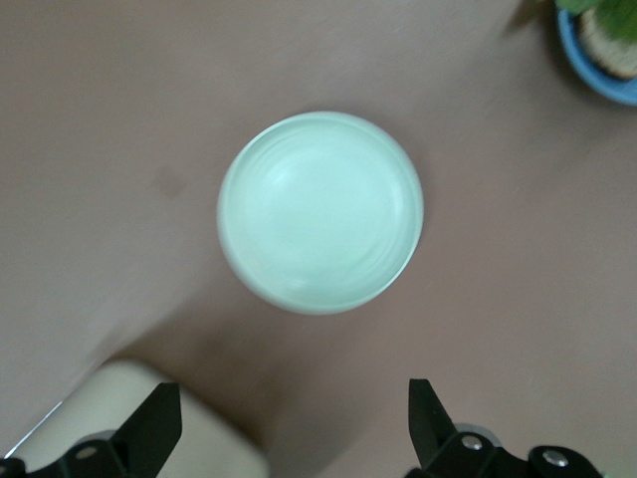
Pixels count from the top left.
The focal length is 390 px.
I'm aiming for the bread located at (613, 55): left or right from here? The answer is right.
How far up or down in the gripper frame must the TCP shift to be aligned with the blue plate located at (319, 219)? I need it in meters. Move 0.066 meters up.
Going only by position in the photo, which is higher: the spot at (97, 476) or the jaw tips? The jaw tips are higher in the photo.
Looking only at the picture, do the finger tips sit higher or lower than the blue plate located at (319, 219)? In the picture, the finger tips appear lower than the blue plate located at (319, 219).
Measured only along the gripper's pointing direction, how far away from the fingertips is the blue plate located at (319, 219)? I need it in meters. About 0.243 meters.
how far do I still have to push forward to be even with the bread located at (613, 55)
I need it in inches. Looks like 8.5 inches.
